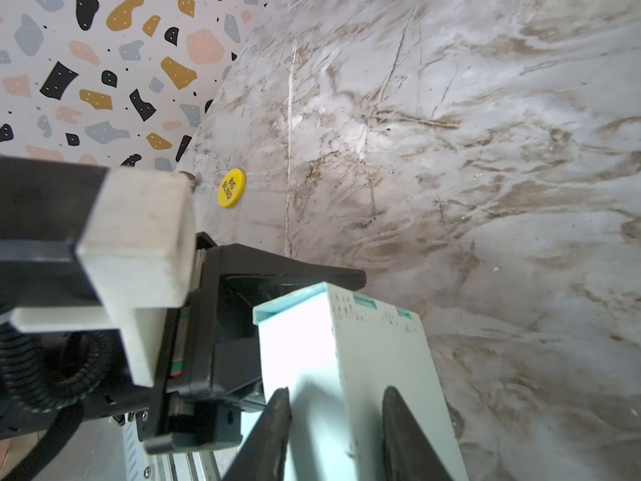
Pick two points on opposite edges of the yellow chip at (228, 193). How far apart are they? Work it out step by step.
Actual size ≈ 4.9 cm
Endpoints: (222, 207), (240, 170)
Apparent size = √((240 − 222)² + (207 − 170)²) = 41 px
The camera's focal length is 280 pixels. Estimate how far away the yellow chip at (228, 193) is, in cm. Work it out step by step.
Depth = focal length × actual size ÷ apparent size = 280 × 4.9 ÷ 41 = 33.5 cm
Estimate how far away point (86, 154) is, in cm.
48.5
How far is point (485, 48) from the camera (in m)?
0.203
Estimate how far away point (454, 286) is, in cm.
17.1
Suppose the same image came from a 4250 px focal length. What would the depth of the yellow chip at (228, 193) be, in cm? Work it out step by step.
Depth = focal length × actual size ÷ apparent size = 4250 × 4.9 ÷ 41 = 507.9 cm
